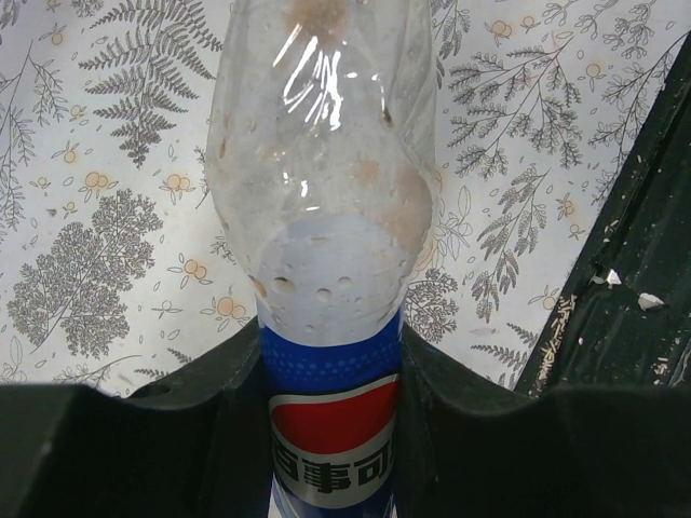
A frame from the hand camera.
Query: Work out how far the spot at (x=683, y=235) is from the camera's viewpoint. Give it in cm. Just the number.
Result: 27.9
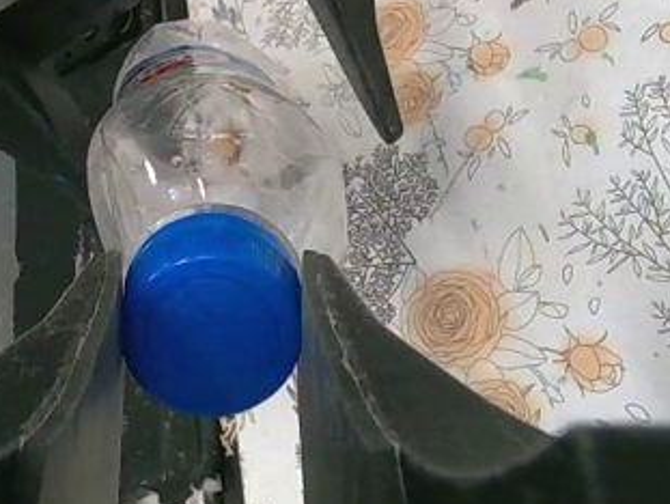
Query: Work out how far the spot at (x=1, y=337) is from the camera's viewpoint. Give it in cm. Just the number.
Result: 47.9
